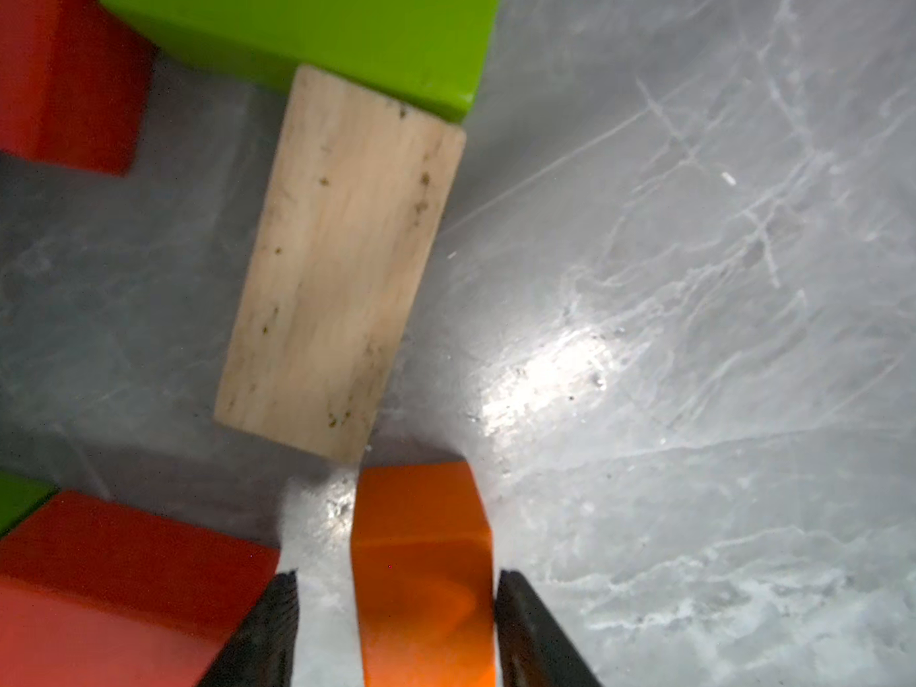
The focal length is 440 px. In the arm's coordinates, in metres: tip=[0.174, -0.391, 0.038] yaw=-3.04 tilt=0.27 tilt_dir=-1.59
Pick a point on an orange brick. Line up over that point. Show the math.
Orange brick: at (424, 598)
Where the gripper would land: (412, 592)
Offset right in the picture ≈ 0.002 m
Offset up in the picture ≈ 0.004 m
Picture right, in the arm's axes = (cos(yaw), sin(yaw)) = (cos(-3.04), sin(-3.04)) = (-0.995, -0.101)
Picture up, in the arm's axes = (-sin(yaw), cos(yaw)) = (0.101, -0.995)
Move = offset right × picture right + offset up × picture up = 0.002 × (-0.995, -0.101) + 0.004 × (0.101, -0.995) = (-0.002, -0.004) m
Goal = tip + move = (0.174, -0.391) + (-0.002, -0.004) = (0.172, -0.395) m
Distance to move = √((-0.002)² + (-0.004)²) = 0.004 m
Lined up already (within 0.02 m)? 0.004 < 0.02, so yes
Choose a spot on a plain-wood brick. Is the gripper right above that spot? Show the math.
Plain-wood brick: at (340, 267)
Where the gripper would land: (412, 592)
Offset right in the picture ≈ -0.013 m
Offset up in the picture ≈ 0.065 m
Picture right, in the arm's axes = (cos(yaw), sin(yaw)) = (cos(-3.04), sin(-3.04)) = (-0.995, -0.101)
Picture up, in the arm's axes = (-sin(yaw), cos(yaw)) = (0.101, -0.995)
Move = offset right × picture right + offset up × picture up = -0.013 × (-0.995, -0.101) + 0.065 × (0.101, -0.995) = (0.019, -0.063) m
Goal = tip + move = (0.174, -0.391) + (0.019, -0.063) = (0.193, -0.454) m
Distance to move = √(0.019² + (-0.063)²) = 0.066 m
Lined up (within 0.02 m)? 0.066 ≥ 0.02, so no
